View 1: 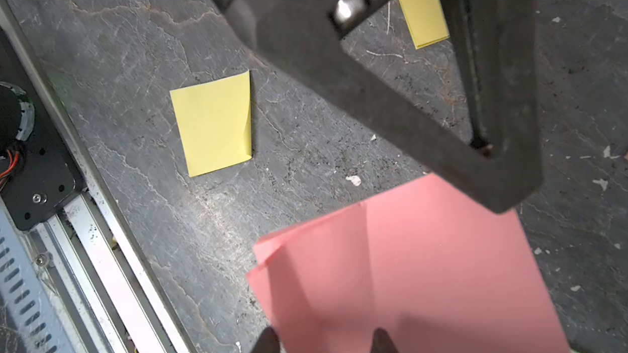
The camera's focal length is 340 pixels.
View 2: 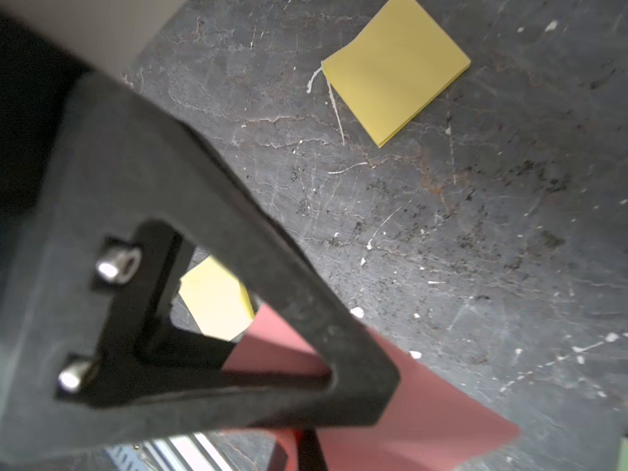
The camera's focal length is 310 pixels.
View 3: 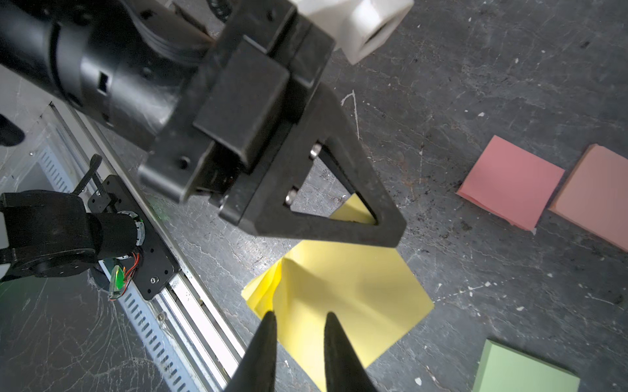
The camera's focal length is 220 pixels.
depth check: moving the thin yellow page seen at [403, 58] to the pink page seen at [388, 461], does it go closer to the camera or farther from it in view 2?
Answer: closer
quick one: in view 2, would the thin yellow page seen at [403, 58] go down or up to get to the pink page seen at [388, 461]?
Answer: down
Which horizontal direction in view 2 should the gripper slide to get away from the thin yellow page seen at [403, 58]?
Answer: left
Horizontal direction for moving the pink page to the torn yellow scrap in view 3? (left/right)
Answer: left
